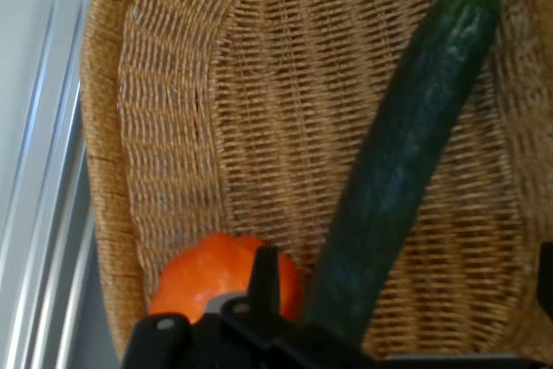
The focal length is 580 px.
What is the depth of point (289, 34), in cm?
36.3
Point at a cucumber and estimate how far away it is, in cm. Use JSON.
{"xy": [441, 63], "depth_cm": 28.4}
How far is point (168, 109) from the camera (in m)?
0.37
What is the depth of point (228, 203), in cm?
36.7
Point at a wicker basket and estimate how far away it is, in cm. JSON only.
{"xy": [243, 48], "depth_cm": 37.3}
